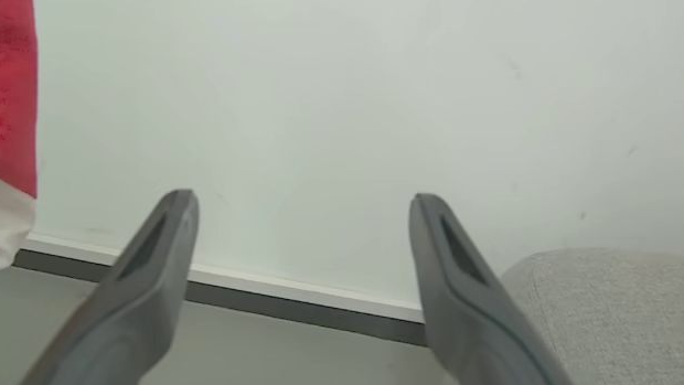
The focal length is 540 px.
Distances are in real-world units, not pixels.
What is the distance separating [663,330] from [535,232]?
1.177ft

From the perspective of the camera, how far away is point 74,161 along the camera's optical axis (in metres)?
0.758

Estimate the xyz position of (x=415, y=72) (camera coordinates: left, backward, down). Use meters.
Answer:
(-0.086, -0.646, -0.144)

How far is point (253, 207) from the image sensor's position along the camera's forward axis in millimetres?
755

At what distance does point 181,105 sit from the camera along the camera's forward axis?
0.700 meters

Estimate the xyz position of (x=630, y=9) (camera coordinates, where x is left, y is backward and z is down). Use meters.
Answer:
(-0.310, -0.587, -0.198)

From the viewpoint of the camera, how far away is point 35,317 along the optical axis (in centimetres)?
77.6

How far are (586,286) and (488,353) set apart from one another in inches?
15.18

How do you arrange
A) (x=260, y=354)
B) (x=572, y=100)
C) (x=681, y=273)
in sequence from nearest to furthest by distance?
(x=681, y=273) → (x=572, y=100) → (x=260, y=354)

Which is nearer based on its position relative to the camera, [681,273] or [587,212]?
[681,273]

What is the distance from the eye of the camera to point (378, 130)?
68.3 cm

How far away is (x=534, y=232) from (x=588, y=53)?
0.235 m

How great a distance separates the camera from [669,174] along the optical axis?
66.3 centimetres

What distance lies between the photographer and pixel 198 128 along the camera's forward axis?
713 millimetres

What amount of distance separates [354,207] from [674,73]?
1.334 feet

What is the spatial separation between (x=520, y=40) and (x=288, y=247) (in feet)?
1.347

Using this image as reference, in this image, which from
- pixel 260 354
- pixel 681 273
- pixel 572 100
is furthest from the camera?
pixel 260 354

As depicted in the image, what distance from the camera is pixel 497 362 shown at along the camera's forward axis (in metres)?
0.073

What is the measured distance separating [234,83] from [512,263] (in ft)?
1.443

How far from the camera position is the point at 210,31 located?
652 mm

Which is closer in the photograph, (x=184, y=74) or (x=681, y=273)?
(x=681, y=273)

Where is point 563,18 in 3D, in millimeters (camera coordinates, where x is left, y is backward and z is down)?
(-242, -600, -193)
